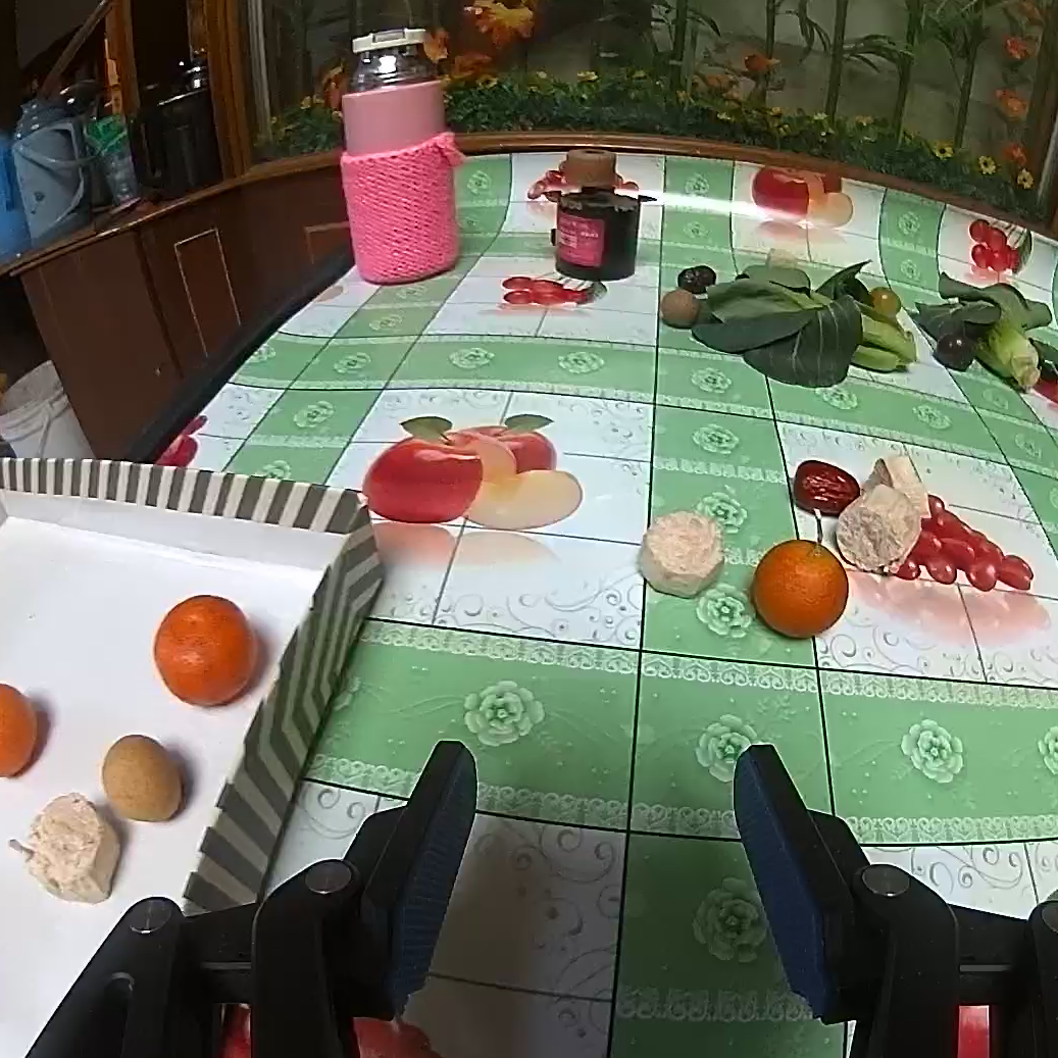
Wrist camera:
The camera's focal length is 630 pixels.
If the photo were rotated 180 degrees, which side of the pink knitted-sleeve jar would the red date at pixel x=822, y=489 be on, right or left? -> left
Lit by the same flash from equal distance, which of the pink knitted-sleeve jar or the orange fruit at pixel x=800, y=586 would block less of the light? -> the orange fruit
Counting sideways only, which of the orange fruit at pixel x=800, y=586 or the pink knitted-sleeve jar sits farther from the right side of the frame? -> the pink knitted-sleeve jar
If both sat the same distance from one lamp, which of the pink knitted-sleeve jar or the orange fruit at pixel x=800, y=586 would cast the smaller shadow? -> the orange fruit
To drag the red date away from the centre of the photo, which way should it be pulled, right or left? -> right
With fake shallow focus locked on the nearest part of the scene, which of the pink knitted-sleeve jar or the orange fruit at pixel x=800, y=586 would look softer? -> the pink knitted-sleeve jar
